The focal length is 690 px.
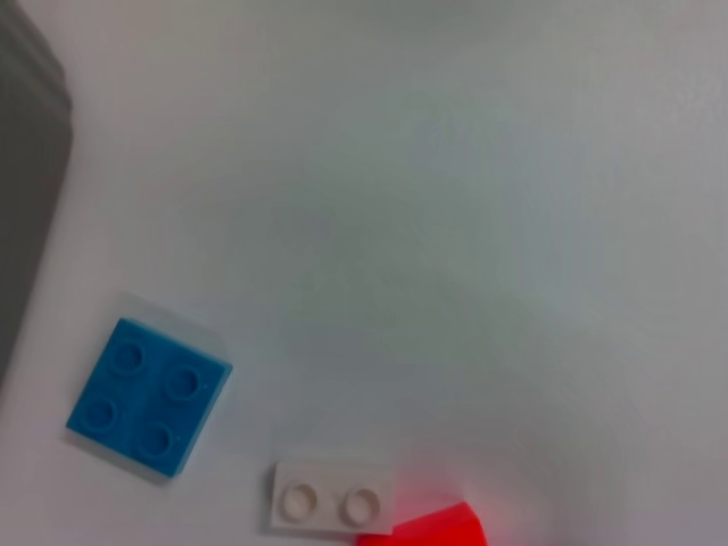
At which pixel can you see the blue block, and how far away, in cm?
(147, 396), 17.9 cm

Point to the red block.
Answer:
(422, 530)

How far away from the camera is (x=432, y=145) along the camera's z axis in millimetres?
196

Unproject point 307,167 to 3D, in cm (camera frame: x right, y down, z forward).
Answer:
(-1.4, -3.1, 19.5)

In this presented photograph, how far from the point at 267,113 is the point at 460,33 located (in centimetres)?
5.9

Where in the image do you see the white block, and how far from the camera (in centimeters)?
(333,496), 18.0 centimeters

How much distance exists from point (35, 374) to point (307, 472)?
0.256 ft

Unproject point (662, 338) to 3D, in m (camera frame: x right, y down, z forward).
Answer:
(0.084, 0.017, 0.191)

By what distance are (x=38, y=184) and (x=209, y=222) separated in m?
0.044

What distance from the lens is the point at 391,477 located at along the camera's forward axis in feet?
0.613

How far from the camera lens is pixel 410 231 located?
0.194 meters

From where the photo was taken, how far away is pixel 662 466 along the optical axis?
0.187 metres

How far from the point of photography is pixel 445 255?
193mm

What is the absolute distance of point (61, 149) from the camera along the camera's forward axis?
0.183m

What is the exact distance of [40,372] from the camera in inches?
7.45

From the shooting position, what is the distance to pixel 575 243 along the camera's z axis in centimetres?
19.3
